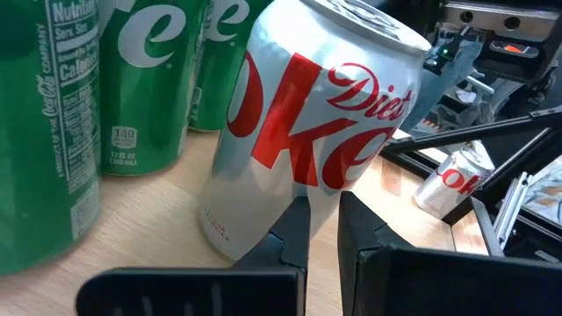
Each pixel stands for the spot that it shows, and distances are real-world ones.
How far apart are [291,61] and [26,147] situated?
7.9 cm

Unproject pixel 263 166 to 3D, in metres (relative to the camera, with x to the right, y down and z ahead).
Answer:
(-0.007, 0.002, 0.109)

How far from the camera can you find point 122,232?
0.14 meters

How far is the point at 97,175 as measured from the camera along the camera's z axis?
4.56 inches

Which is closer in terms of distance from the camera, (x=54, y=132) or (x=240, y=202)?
(x=54, y=132)

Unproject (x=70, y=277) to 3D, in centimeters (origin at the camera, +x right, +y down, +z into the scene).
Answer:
(-8.5, 4.7, 11.3)

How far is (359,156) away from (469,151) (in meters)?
0.46

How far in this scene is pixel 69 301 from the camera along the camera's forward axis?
10.8cm

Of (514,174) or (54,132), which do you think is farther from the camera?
(514,174)

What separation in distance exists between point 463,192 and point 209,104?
44.0cm

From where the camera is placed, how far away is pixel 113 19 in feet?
0.33

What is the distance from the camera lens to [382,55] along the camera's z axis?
0.288ft

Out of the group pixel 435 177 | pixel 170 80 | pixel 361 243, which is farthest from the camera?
pixel 435 177

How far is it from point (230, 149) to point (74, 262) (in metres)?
0.08

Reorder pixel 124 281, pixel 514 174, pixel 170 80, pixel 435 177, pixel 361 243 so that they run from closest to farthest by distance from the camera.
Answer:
pixel 124 281 < pixel 361 243 < pixel 170 80 < pixel 435 177 < pixel 514 174

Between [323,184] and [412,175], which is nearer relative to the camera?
[323,184]

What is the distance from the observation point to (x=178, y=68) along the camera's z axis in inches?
4.98

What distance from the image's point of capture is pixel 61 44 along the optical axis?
0.07 meters

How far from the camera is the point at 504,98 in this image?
7.112 ft

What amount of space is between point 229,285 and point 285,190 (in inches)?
2.97

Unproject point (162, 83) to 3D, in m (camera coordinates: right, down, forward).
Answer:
(-0.053, -0.034, 0.125)

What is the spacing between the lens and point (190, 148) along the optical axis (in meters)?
0.20

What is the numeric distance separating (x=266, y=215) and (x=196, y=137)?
4.38 inches
